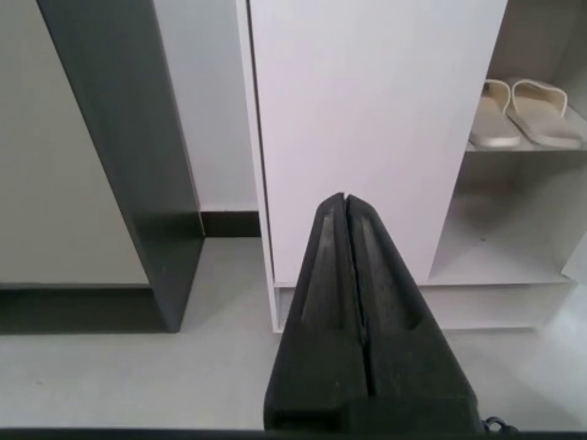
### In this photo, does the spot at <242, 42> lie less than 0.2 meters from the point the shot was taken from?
No

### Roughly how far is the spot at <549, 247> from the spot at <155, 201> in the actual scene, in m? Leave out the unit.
0.649

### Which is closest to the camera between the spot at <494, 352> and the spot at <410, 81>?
spot at <410, 81>

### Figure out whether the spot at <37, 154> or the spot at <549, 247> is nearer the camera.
spot at <37, 154>

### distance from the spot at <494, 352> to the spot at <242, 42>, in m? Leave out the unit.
0.636

